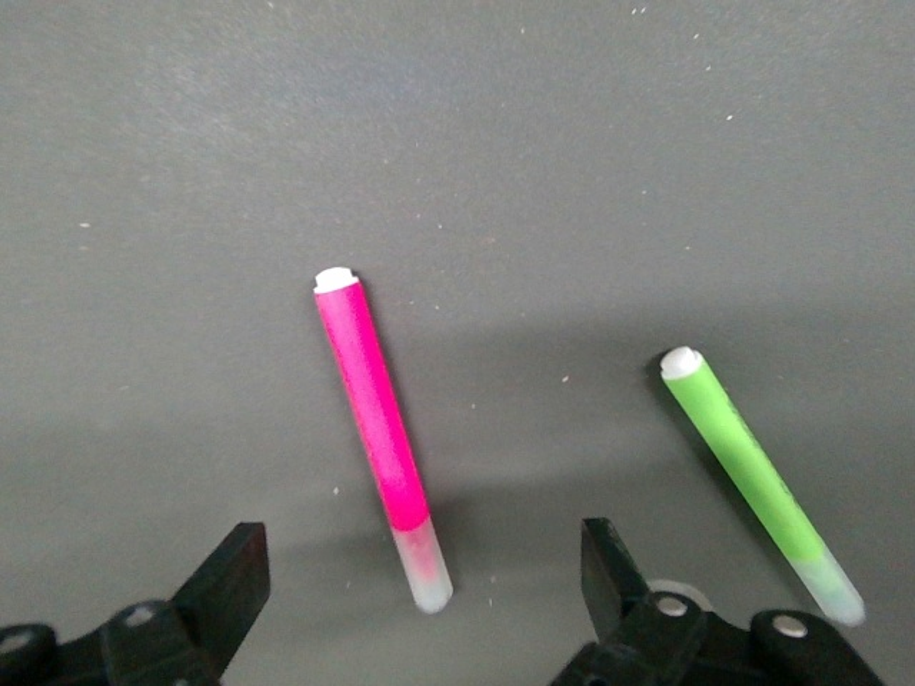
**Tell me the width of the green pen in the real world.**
1.4 cm

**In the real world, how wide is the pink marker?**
1.4 cm

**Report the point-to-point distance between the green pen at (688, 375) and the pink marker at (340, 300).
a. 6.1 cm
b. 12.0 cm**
b

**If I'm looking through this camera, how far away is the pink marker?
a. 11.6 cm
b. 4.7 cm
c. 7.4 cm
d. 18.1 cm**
d

